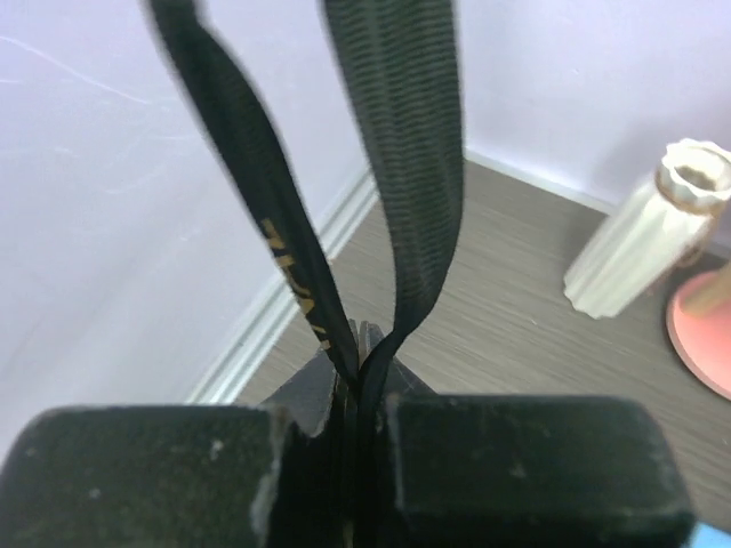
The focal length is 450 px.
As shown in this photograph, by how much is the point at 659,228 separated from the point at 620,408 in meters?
0.472

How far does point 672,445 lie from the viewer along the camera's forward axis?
1.637 feet

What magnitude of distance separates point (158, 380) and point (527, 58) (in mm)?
615

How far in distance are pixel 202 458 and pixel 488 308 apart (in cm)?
58.6

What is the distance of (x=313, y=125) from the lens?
566 mm

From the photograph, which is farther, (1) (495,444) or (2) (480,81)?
(2) (480,81)

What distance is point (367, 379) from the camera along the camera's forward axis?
9.4 centimetres

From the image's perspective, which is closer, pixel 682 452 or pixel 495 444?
pixel 495 444

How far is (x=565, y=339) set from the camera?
566 millimetres

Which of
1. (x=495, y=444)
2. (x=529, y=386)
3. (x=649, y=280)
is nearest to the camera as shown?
(x=495, y=444)

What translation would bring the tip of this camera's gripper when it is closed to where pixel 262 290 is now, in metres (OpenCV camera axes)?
(-0.140, 0.001, 0.468)

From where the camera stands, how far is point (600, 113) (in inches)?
23.49

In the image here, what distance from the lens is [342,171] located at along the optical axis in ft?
2.291

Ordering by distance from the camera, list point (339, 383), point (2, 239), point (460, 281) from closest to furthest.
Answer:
1. point (339, 383)
2. point (2, 239)
3. point (460, 281)

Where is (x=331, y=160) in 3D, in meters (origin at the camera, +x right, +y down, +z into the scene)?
(-0.051, -0.169, 0.652)

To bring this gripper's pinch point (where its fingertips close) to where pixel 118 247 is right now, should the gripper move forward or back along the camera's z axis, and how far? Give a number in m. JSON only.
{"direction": "forward", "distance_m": 0.227}

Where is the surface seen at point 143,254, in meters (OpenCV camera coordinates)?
(-0.203, -0.020, 0.406)

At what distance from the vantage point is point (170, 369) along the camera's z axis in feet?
1.711

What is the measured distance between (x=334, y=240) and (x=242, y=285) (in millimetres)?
148

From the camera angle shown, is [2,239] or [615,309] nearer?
[2,239]

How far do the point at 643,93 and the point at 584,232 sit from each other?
0.635 ft

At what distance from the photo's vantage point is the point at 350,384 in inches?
3.62

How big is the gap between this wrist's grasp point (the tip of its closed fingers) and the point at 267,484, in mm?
117

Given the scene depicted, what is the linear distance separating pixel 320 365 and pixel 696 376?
0.596 m

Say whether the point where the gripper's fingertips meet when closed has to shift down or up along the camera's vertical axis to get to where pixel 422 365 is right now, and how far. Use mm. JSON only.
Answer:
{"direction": "down", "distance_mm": 92}

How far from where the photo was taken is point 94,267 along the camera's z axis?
364 millimetres

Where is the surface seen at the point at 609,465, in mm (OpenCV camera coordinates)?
(17, 13, 31)
